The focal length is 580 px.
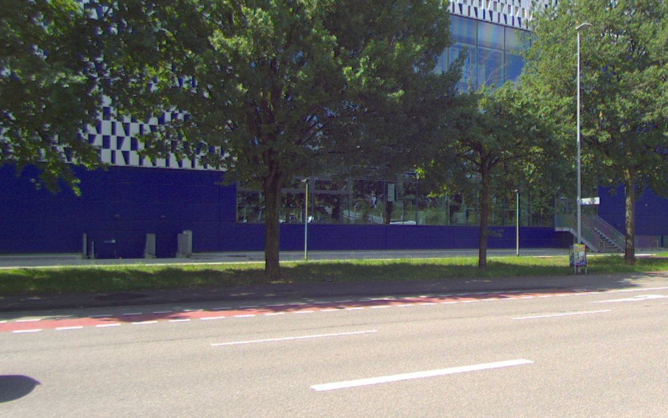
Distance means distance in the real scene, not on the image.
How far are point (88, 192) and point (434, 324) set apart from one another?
2760cm

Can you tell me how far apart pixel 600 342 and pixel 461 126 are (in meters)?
15.9

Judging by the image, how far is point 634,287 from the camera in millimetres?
17310

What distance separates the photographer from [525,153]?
2998 centimetres

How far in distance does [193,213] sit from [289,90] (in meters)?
16.1

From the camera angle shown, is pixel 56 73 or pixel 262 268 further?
pixel 262 268

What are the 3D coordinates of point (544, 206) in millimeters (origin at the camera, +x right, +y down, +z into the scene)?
(21349, -211, 57272)

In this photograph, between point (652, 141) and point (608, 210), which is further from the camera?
point (608, 210)

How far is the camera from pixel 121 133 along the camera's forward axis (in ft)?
110

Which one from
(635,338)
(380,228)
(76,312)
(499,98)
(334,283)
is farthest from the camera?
(380,228)

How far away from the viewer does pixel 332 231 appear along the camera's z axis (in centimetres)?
3869

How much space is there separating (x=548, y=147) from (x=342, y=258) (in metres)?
10.9

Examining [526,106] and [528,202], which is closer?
[526,106]

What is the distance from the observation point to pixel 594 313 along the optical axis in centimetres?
1142

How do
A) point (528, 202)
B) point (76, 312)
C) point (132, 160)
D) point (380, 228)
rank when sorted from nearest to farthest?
point (76, 312) < point (132, 160) < point (380, 228) < point (528, 202)

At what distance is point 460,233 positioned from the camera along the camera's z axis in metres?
42.9

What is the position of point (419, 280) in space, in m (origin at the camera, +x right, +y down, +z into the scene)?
(3.01, 2.40, 20.07)

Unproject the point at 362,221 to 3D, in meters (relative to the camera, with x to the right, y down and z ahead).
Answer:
(2.01, 0.85, 39.63)

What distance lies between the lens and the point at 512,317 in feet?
35.7

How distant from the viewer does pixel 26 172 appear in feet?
105

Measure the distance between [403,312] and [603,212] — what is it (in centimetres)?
4273

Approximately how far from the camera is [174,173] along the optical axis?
1372 inches

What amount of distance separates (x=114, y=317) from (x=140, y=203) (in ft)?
75.1
